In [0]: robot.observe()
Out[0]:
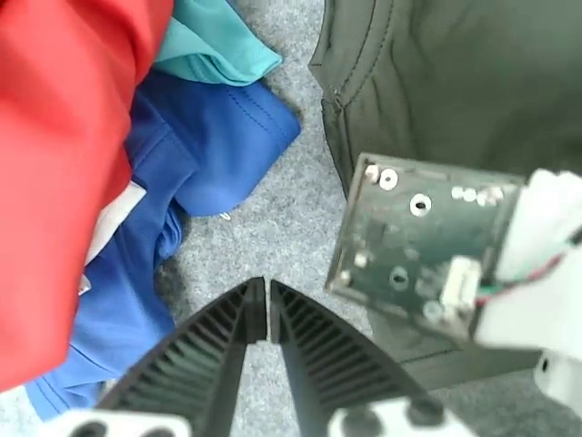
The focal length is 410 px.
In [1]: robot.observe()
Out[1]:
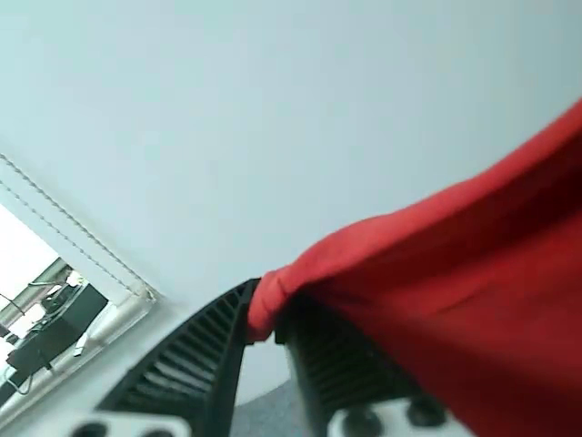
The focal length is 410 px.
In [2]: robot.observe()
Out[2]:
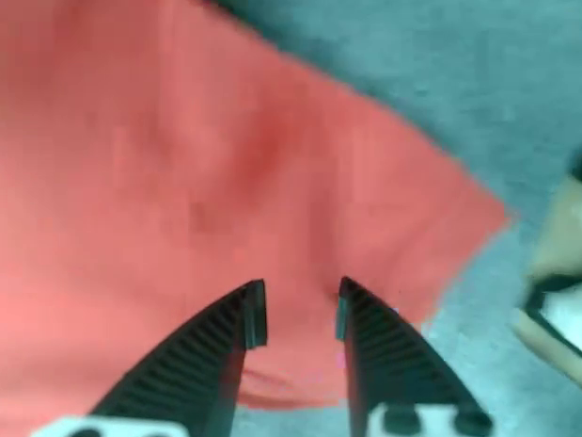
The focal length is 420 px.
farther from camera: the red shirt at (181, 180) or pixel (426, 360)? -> The red shirt at (181, 180).
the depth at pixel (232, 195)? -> About 13.8 centimeters.
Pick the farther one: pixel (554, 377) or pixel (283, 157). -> Pixel (554, 377).
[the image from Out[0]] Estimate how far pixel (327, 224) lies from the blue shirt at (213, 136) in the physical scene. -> About 7.2 centimeters.
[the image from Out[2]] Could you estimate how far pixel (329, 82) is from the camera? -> About 13.2 centimeters.
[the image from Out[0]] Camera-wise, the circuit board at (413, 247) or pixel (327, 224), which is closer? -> The circuit board at (413, 247).
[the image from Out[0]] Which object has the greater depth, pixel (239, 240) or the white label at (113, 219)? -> Pixel (239, 240).
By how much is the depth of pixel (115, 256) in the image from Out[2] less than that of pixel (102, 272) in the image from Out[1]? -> 44.9 centimeters.
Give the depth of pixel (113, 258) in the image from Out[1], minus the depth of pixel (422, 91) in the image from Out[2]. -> 45.6 centimeters.
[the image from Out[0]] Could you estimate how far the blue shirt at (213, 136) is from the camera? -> About 19.3 centimeters.
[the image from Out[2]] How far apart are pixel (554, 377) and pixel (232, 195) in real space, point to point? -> About 14.8 centimeters.
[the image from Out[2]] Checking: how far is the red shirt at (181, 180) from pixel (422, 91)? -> About 8.1 centimeters.
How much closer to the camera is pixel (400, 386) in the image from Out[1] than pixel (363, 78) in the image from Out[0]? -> 11.9 centimeters.
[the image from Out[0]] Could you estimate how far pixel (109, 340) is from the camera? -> About 20.3 centimeters.
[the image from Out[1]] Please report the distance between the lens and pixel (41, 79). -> About 49.3 centimeters.
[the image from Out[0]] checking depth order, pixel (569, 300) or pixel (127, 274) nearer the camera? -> Pixel (569, 300).
